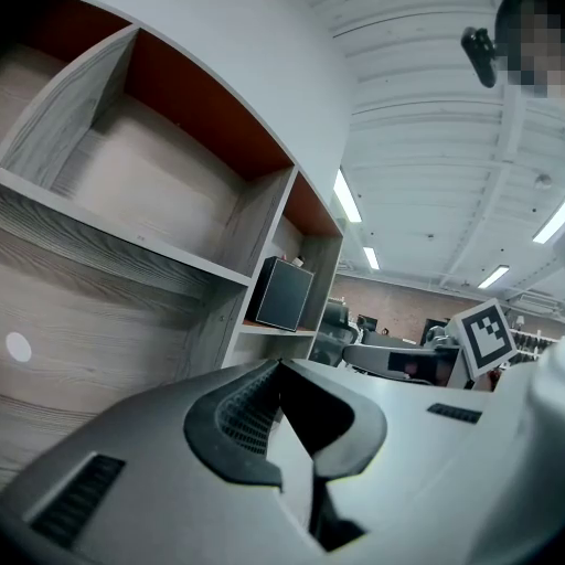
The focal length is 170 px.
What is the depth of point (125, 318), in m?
0.207
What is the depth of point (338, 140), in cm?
59.1
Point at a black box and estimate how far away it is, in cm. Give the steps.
Pixel: (280, 292)
Endpoints: (270, 326), (290, 263)
Size in pixels = √((290 − 270)² + (326 − 263)²) = 66 px
Actual size ≈ 11.5 cm
Distance from the camera = focal length × actual size ÷ size in pixels = 170 × 11.5 ÷ 66 = 29.6 cm
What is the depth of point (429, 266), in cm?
320.3
